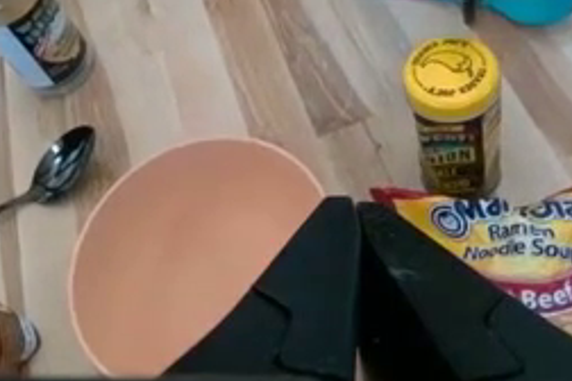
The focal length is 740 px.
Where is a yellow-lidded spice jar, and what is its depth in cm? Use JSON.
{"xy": [452, 69], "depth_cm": 37.7}
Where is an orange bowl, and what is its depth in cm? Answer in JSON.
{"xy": [194, 218], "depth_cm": 45.5}
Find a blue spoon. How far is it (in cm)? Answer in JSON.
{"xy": [539, 7], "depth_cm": 51.7}
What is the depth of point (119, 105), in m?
0.566
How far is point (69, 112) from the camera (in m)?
0.573
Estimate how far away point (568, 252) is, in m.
0.361
